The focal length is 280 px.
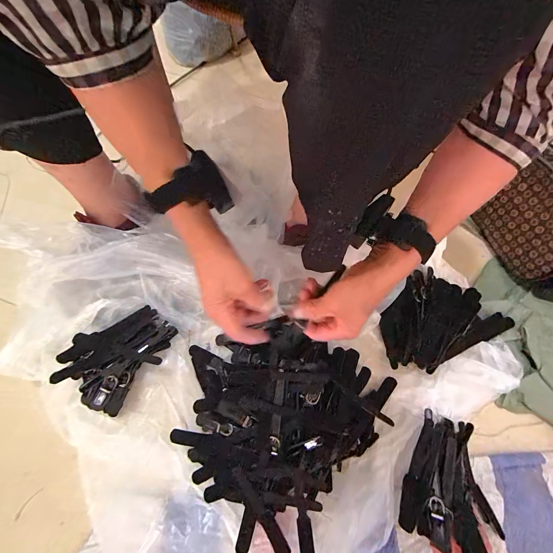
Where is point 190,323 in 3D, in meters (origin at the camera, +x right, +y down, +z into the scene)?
(-0.135, 0.073, 0.441)

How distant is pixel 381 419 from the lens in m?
0.40

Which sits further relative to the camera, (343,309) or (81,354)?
(81,354)

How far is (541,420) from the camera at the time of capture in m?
0.42

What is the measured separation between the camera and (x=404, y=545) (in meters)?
0.35

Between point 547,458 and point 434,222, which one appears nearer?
point 434,222

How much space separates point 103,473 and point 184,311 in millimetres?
231

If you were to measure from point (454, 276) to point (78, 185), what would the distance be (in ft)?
1.95

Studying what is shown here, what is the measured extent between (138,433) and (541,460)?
1.846 ft

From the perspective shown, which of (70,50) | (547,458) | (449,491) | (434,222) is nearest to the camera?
(70,50)

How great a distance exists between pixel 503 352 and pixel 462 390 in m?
0.09

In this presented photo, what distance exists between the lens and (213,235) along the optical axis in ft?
0.92

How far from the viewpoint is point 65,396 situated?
0.40 m

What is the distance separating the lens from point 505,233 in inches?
18.86

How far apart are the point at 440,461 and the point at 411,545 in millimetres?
108

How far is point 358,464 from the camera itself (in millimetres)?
379

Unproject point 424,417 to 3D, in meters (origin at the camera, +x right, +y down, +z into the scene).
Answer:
(0.204, 0.195, 0.388)

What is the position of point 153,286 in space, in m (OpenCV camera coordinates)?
(-0.184, 0.015, 0.423)

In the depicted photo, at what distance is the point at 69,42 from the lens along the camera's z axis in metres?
0.21

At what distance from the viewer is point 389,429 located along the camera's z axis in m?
0.39

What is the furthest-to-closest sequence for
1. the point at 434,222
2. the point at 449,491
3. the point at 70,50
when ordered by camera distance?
the point at 449,491, the point at 434,222, the point at 70,50

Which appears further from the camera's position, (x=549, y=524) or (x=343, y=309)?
(x=549, y=524)

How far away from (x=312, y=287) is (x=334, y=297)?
0.03 m
